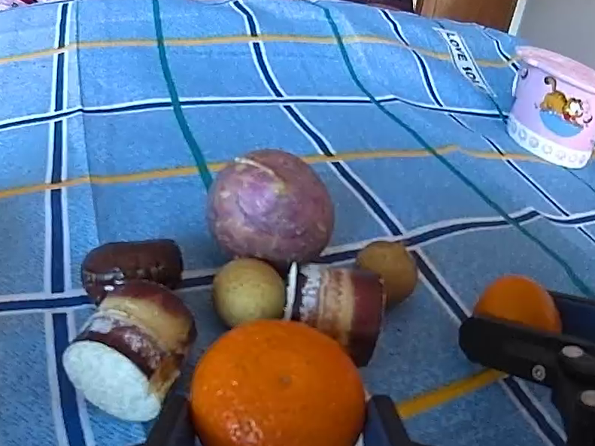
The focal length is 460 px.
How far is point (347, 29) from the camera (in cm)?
36.4
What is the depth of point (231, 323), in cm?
15.5
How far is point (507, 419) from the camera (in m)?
0.151
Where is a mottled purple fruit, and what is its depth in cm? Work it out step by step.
Location: (271, 207)
Opposite edges: (208, 194), (334, 217)
Apparent size = sqrt((334 - 208)^2 + (217 - 194)^2) = 128 px
Real size ≈ 4.7 cm
Depth = focal length * real size / apparent size = 460 * 4.7 / 128 = 16.9 cm
